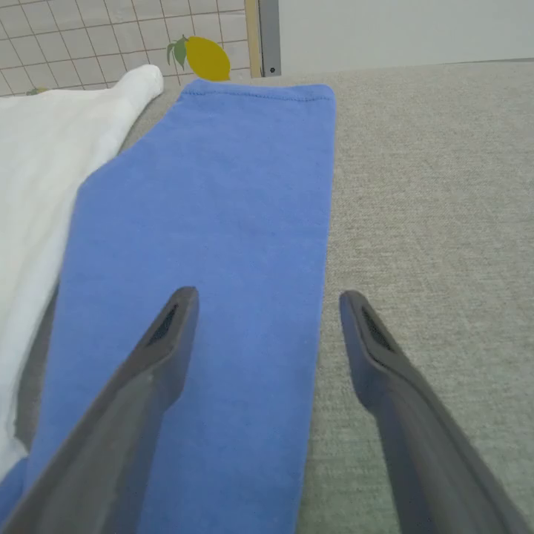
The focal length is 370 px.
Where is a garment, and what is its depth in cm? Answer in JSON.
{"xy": [200, 212], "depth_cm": 15.3}
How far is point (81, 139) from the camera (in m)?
0.211
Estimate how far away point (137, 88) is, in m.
0.255
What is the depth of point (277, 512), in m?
0.086
